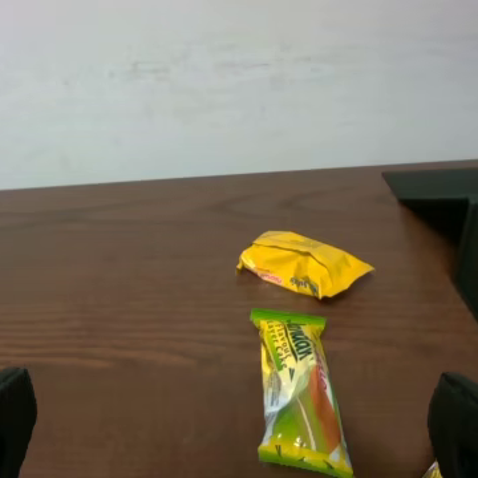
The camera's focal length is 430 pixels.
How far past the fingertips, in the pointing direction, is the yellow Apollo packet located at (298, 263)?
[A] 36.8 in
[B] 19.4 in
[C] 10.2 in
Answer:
[C] 10.2 in
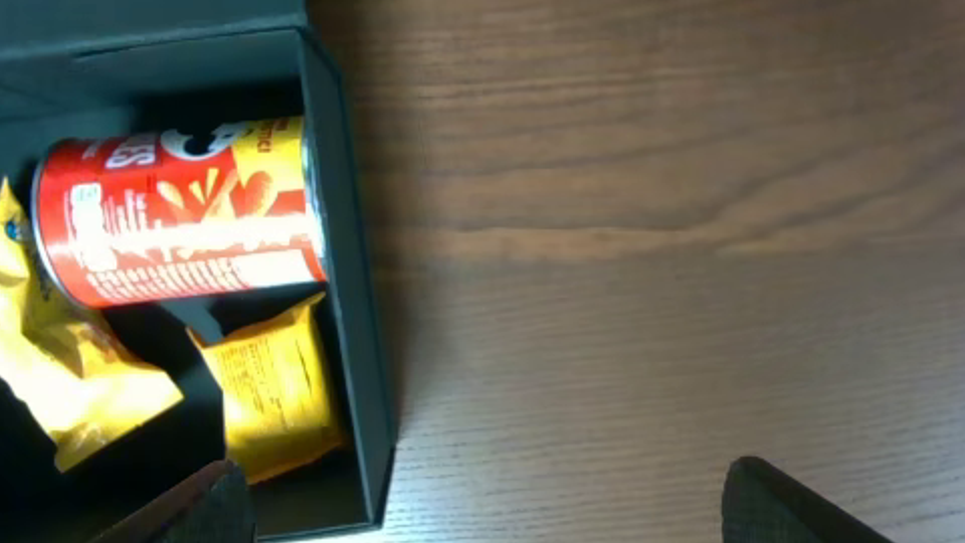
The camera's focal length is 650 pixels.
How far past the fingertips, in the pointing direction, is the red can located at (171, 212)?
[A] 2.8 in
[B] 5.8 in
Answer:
[B] 5.8 in
